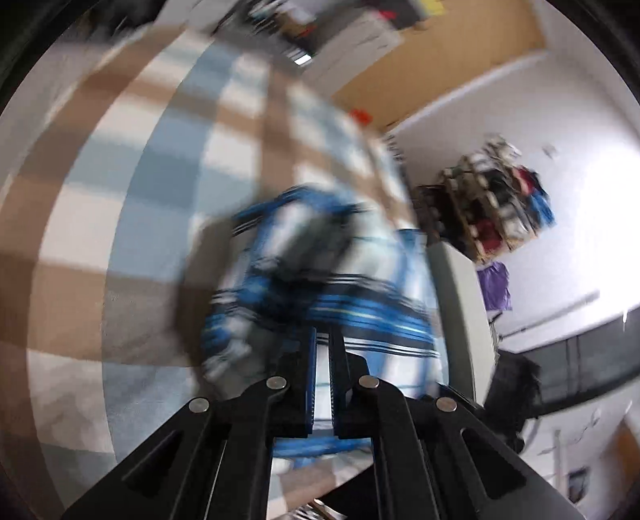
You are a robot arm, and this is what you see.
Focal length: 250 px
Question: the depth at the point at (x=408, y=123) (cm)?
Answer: around 188.7 cm

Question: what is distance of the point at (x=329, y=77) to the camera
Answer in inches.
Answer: around 45.3 in

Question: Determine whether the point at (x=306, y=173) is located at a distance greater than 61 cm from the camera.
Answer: no

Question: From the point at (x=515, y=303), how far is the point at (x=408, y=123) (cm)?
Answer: around 169.6 cm

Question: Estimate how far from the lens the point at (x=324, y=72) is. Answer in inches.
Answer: around 43.9 in

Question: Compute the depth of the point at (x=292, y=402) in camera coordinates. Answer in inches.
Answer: around 2.8 in

